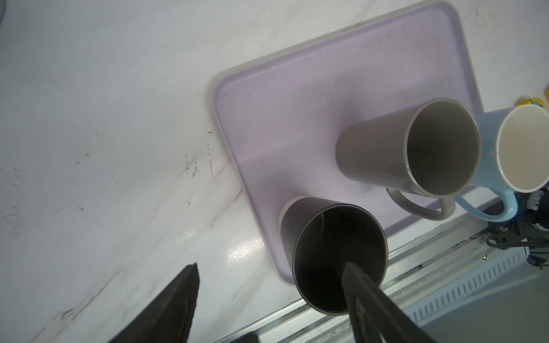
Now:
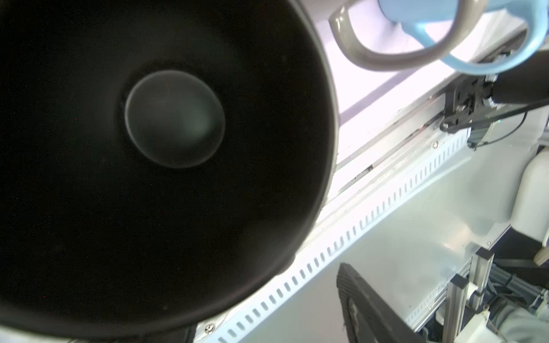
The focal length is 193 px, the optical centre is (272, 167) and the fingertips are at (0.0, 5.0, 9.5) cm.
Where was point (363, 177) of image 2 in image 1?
[414, 273]
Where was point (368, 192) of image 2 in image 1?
[419, 288]
